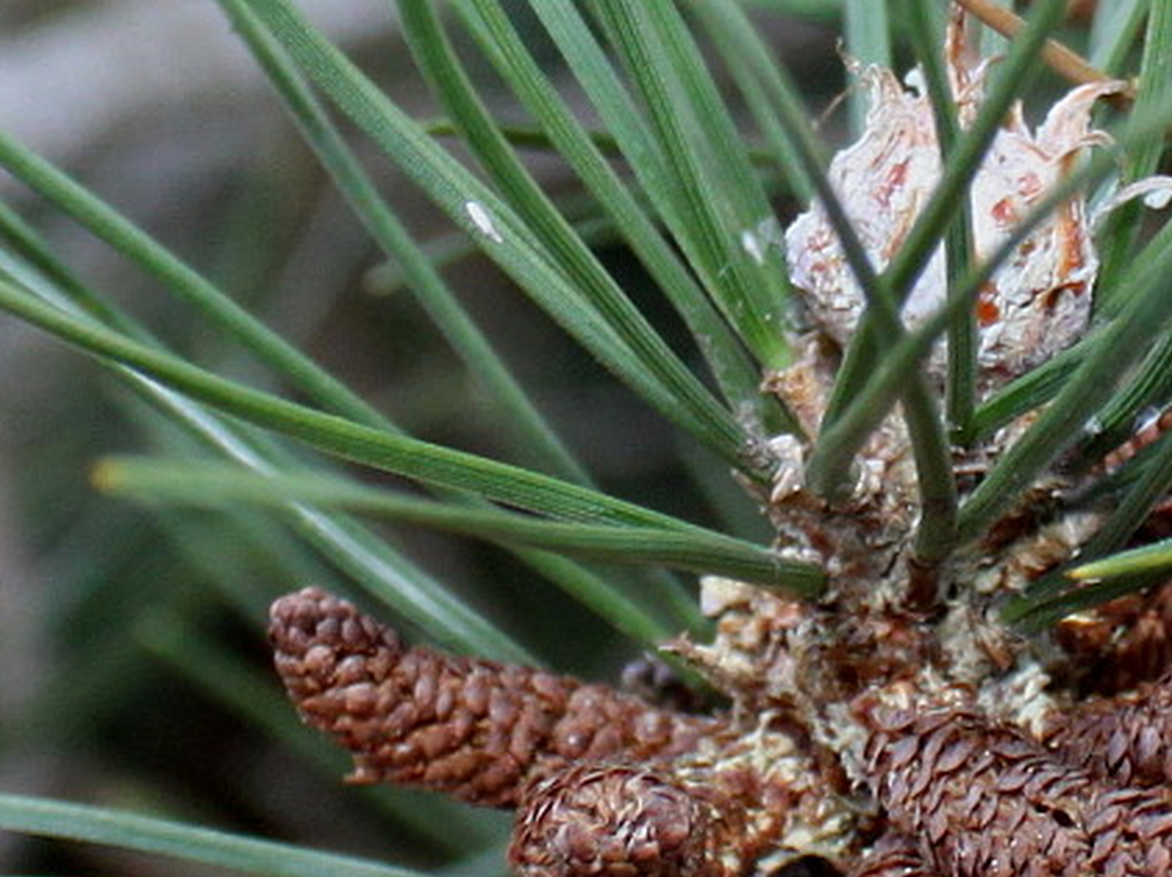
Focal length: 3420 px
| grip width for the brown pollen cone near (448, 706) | 0.6 centimetres |
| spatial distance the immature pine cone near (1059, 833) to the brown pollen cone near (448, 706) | 3.1 centimetres |
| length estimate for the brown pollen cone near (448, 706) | 2.1 centimetres |
